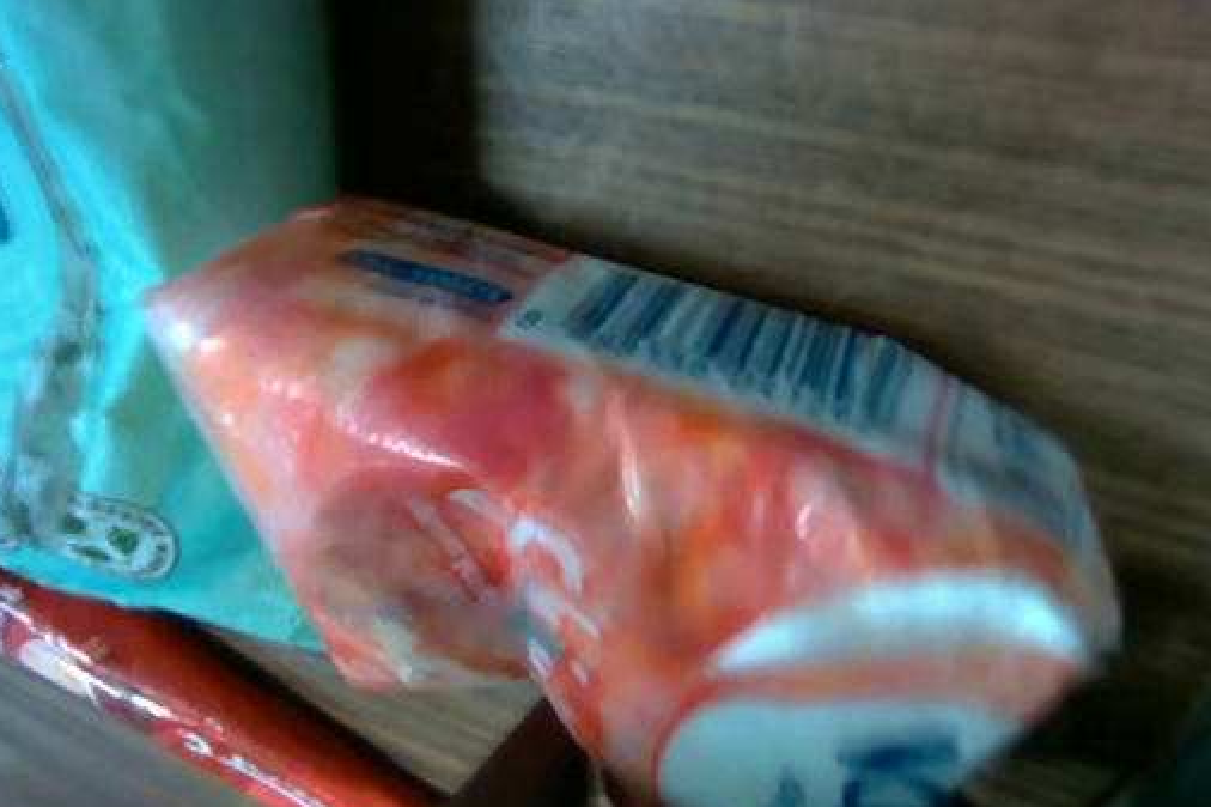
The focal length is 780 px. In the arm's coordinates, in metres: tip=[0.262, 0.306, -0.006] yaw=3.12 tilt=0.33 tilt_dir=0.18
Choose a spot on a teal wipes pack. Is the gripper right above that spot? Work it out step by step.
Teal wipes pack: at (140, 99)
Where the gripper would land: (725, 669)
Offset right in the picture ≈ -0.039 m
Offset up in the picture ≈ 0.069 m
Picture right, in the arm's axes = (cos(yaw), sin(yaw)) = (cos(3.12), sin(3.12)) = (-1.000, 0.022)
Picture up, in the arm's axes = (-sin(yaw), cos(yaw)) = (-0.022, -1.000)
Move = offset right × picture right + offset up × picture up = -0.039 × (-1.000, 0.022) + 0.069 × (-0.022, -1.000) = (0.037, -0.070) m
New position = tip + move = (0.262, 0.306) + (0.037, -0.070) = (0.299, 0.236) m
Length of the move = √(0.037² + (-0.070)²) = 0.079 m
Lined up (within 0.02 m)? 0.079 ≥ 0.02, so no
